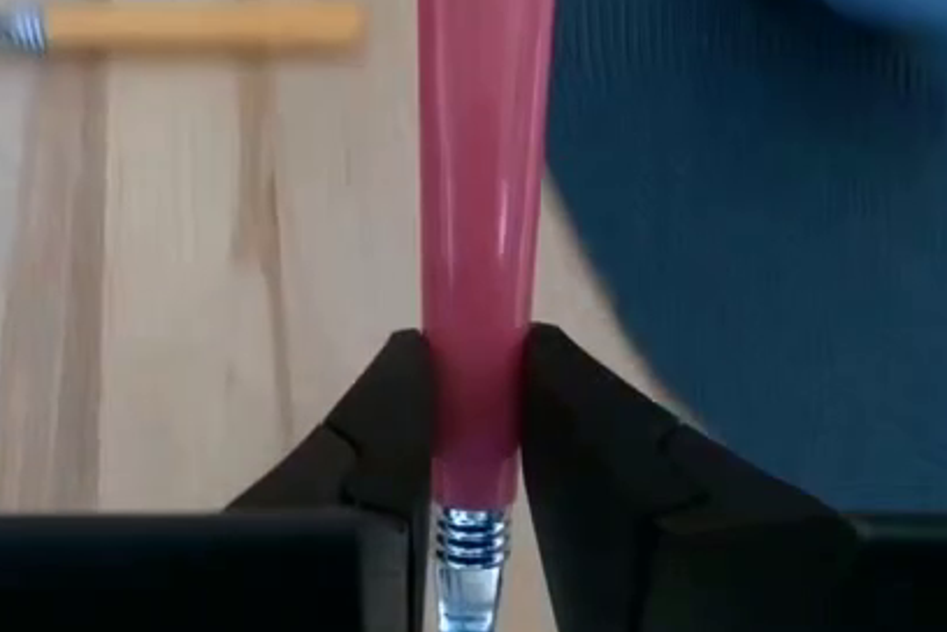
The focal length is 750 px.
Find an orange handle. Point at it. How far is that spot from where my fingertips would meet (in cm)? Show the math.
Where the fingertips would meet: at (470, 356), depth ≈ 10.9 cm
Orange handle: at (249, 26), depth ≈ 23.4 cm
Forward = object depth - fingertip depth = 23.4 - 10.9 = 12.5 cm
Right of the fingertips ≈ -5.7 cm
Down from the fingertips ≈ -8.1 cm
Distance = sqrt(forward^2 + right^2 + down^2) = sqrt(12.5^2 + (-5.7)^2 + (-8.1)^2) = 15.9 cm
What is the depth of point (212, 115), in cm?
22.8
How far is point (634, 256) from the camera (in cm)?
23.4
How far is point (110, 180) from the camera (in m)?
0.212
